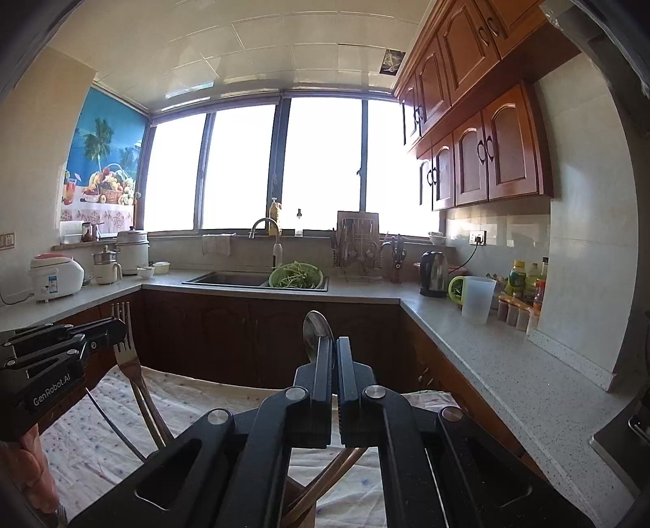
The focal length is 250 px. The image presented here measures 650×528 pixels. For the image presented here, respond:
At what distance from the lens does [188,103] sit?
5.216 ft

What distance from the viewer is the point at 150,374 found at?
441 mm

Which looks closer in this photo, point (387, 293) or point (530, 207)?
point (530, 207)

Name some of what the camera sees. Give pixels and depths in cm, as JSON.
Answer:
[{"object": "fork", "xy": [128, 364], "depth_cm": 14.9}, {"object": "spoon", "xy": [317, 331], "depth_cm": 13.2}]

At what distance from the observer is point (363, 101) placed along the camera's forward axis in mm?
1663

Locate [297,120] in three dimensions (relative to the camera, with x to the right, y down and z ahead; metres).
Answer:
(-0.263, -1.281, 1.715)

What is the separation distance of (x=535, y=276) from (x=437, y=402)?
2.555 feet

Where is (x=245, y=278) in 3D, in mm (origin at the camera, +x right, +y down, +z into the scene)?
(-546, -6, 1565)

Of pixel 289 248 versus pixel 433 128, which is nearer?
pixel 433 128

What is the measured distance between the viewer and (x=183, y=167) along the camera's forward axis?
1751 mm

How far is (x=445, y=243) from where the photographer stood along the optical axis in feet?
5.929

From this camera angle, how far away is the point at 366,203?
1815 millimetres

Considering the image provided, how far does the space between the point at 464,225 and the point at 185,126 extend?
97.23 inches

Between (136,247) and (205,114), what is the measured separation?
130.6 cm

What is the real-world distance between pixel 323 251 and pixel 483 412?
1393mm

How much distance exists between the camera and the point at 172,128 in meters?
1.677

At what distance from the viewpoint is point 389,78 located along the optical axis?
1.387 m
